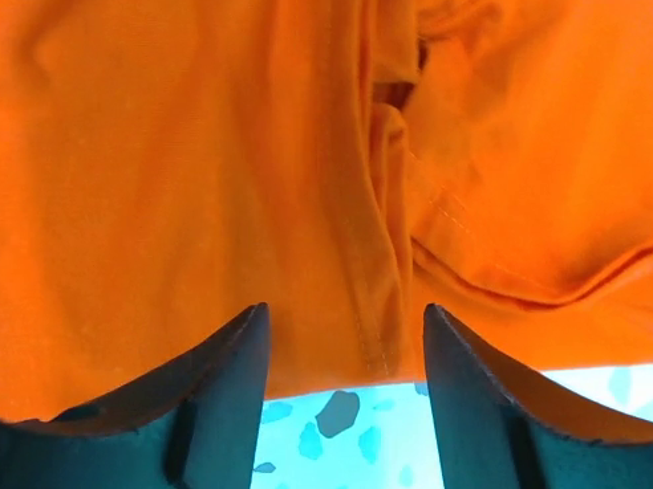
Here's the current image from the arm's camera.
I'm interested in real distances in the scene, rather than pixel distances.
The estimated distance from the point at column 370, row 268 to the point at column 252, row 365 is 5.9 cm.
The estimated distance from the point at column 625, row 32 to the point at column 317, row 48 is 10.8 cm.
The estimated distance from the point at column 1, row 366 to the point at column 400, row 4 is 16.7 cm.
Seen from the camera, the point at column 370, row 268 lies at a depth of 17.0 cm.
